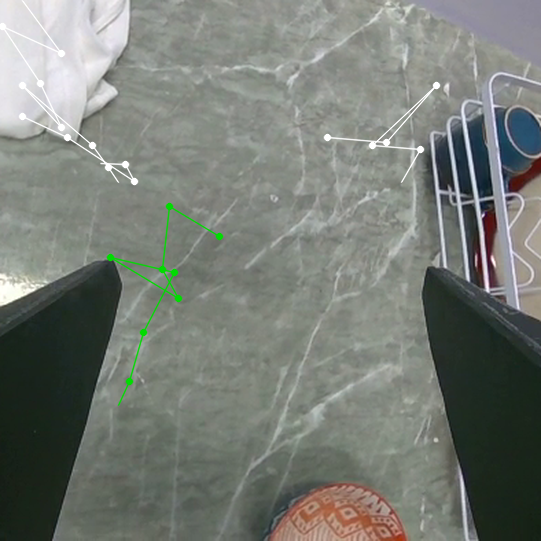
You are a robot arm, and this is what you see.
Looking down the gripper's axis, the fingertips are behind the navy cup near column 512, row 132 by 26.3 cm.
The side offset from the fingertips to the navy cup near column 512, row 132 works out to 19.0 cm right.
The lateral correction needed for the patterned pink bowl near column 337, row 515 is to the right.
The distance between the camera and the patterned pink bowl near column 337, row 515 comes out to 40.2 cm.
